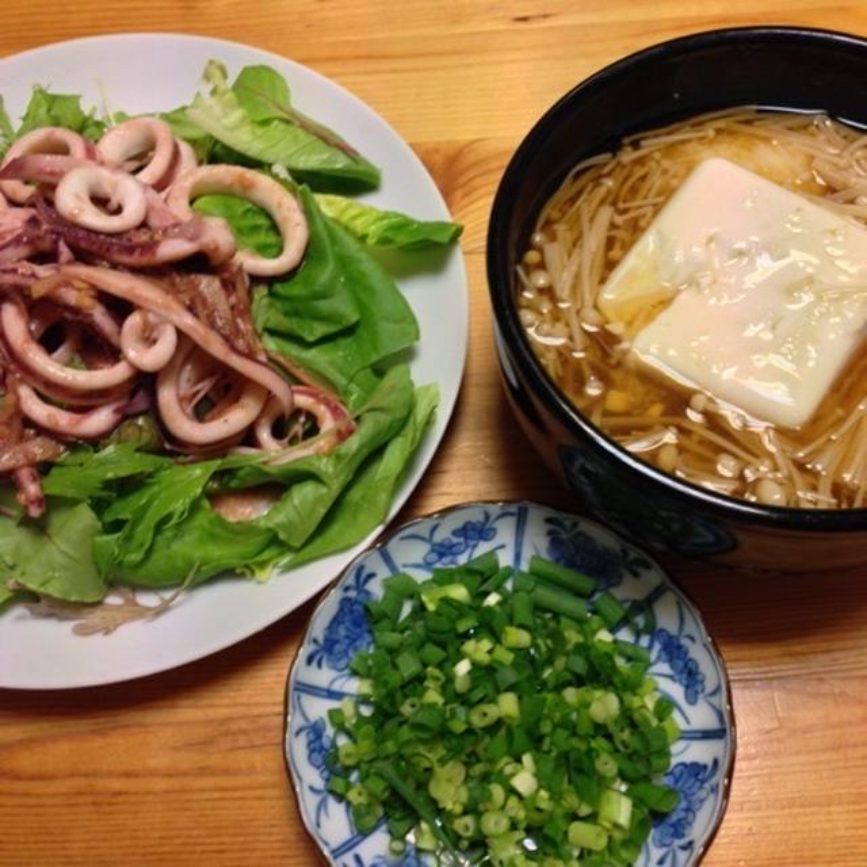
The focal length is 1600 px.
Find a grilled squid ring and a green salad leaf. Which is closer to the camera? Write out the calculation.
Grilled squid ring: at (255, 195), depth ≈ 53.7 cm
Green salad leaf: at (291, 524), depth ≈ 48.5 cm
Comparison: 48.5 < 53.7
Closer to the camera: green salad leaf
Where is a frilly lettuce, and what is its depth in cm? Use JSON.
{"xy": [274, 128], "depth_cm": 54.6}
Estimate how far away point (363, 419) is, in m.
0.500
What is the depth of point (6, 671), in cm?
47.5
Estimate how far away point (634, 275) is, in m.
0.477
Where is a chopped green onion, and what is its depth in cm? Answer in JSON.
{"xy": [562, 576], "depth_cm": 47.7}
